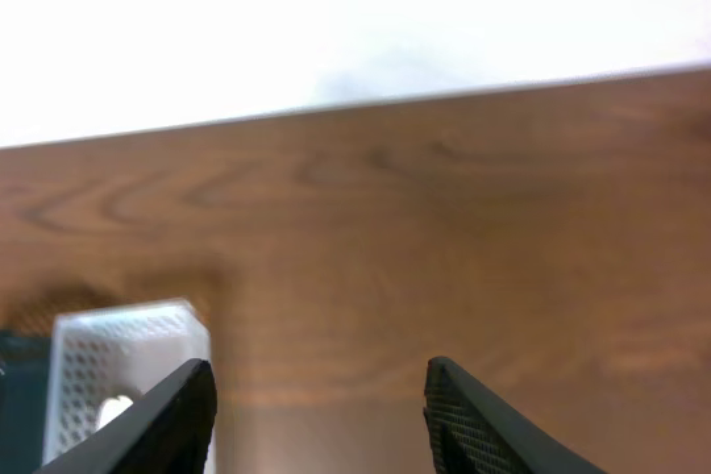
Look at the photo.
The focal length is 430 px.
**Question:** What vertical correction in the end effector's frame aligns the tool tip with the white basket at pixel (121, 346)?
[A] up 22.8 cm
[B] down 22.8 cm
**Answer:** [B] down 22.8 cm

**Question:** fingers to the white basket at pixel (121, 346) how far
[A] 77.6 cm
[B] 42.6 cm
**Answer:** [B] 42.6 cm

